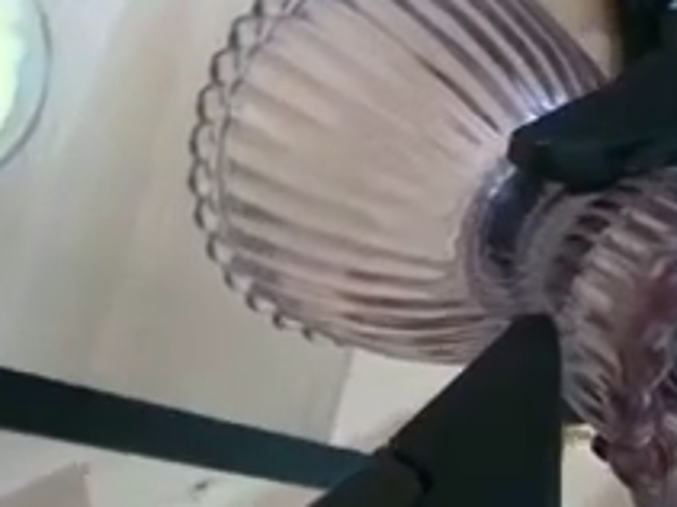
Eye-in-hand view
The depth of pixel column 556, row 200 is 12.2 cm.
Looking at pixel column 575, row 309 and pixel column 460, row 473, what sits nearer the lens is pixel column 460, row 473.
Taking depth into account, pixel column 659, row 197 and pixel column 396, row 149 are 4.3 cm apart.
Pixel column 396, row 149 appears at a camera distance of 14.4 cm.
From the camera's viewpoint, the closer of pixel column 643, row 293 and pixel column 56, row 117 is pixel column 643, row 293.
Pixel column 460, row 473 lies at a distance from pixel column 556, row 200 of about 5.8 cm.
